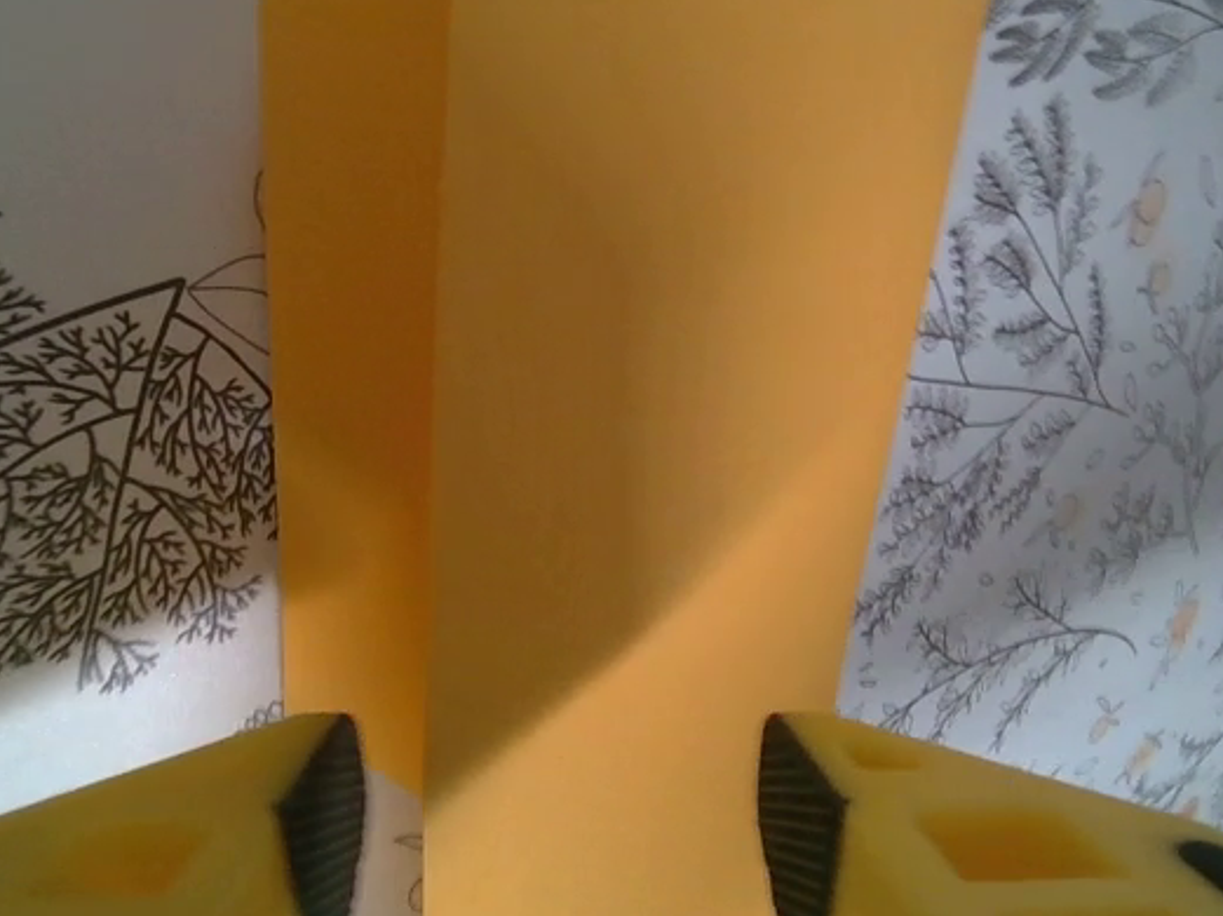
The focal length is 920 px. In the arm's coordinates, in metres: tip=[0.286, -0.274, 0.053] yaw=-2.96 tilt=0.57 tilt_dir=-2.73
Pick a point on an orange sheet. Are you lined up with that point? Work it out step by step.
Orange sheet: at (677, 278)
Where the gripper would land: (438, 629)
Gap right in the image ≈ 0.038 m
Gap up in the image ≈ 0.041 m
Image right, in the arm's axes = (cos(yaw), sin(yaw)) = (cos(-2.96), sin(-2.96)) = (-0.984, -0.181)
Image up, in the arm's axes = (-sin(yaw), cos(yaw)) = (0.181, -0.984)
Move = gap right · image right + gap up · image up = 0.038 · (-0.984, -0.181) + 0.041 · (0.181, -0.984) = (-0.030, -0.047) m
New position = tip + move = (0.286, -0.274) + (-0.030, -0.047) = (0.256, -0.321) m
Distance to move = √((-0.030)² + (-0.047)²) = 0.056 m
Lined up (within 0.02 m)? 0.056 ≥ 0.02, so no
